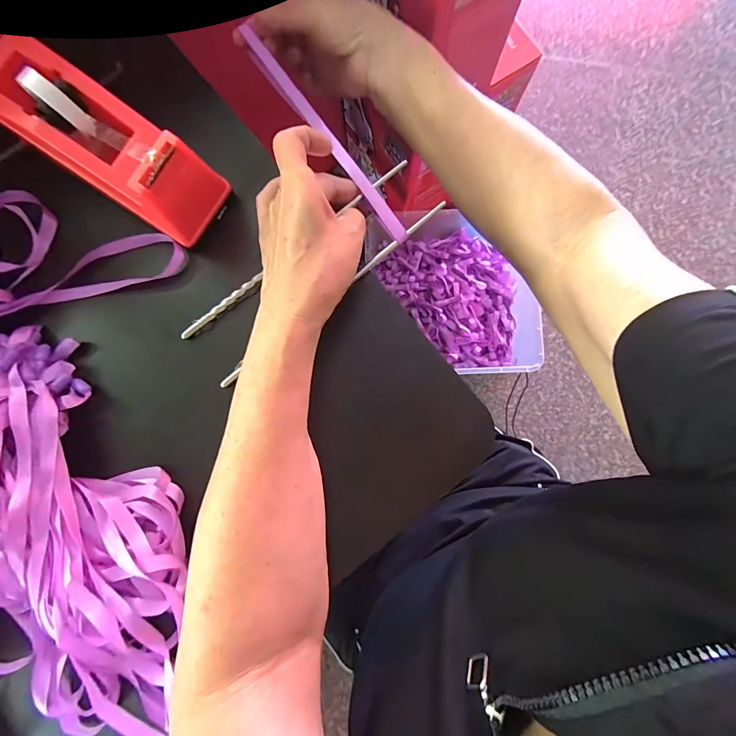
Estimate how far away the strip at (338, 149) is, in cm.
29.1
